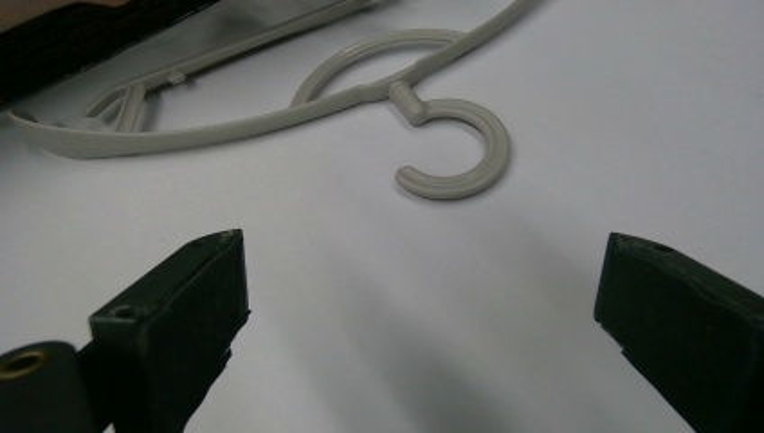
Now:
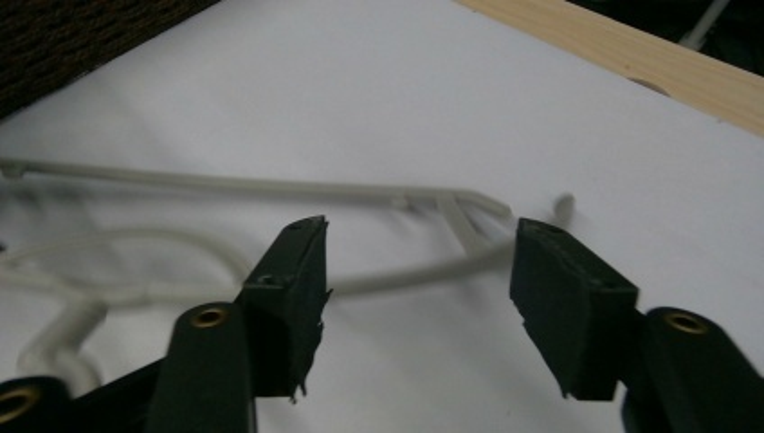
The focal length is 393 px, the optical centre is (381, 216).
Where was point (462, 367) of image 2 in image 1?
hidden
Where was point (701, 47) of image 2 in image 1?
out of view
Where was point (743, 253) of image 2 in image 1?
out of view
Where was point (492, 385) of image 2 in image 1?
hidden
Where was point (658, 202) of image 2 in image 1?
out of view
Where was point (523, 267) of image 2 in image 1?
on the gripper
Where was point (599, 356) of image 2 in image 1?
on the gripper
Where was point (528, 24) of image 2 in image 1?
out of view
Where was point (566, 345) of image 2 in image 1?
on the gripper
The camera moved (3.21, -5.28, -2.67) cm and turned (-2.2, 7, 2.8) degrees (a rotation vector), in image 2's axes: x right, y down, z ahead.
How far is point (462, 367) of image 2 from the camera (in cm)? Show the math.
Match in image 1: hidden, so can't triangulate
Estimated depth ≈ 19.2 cm
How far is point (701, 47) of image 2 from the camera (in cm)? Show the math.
Match in image 1: out of view, so can't triangulate
Estimated depth ≈ 133.6 cm
